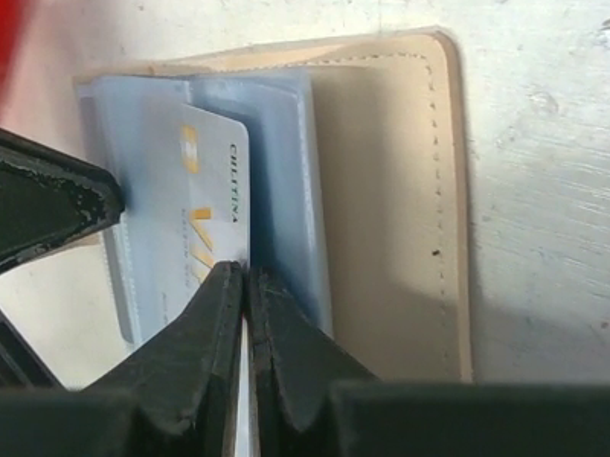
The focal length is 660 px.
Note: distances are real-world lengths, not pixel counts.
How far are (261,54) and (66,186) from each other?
8.0 cm

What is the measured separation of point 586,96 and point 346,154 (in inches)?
1.87

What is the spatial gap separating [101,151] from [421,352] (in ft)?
0.420

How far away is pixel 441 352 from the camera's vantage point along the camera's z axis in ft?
0.413

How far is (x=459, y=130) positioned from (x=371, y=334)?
1.93 inches

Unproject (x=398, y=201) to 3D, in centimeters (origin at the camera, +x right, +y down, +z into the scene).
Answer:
(1.7, -0.5, 12.3)

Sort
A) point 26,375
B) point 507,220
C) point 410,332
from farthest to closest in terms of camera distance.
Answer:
1. point 26,375
2. point 410,332
3. point 507,220

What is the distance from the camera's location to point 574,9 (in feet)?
0.297

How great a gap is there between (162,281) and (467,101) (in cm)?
11.7

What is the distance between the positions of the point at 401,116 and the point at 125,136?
0.102 m

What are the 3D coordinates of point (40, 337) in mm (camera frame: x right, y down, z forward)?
(-155, 64, 381)

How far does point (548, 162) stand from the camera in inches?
3.95

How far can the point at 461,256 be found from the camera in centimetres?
11.6

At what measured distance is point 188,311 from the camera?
0.111 meters

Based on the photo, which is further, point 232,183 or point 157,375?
point 232,183

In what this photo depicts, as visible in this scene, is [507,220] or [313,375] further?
[507,220]

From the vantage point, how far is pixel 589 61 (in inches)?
3.59

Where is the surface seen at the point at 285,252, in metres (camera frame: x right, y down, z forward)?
(-0.004, 0.005, 0.140)

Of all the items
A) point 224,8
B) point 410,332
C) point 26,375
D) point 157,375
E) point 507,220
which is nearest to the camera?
point 157,375

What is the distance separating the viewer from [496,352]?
0.389 ft

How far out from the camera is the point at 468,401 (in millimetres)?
35

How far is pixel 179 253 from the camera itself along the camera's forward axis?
7.11 inches

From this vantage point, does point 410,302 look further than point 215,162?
No
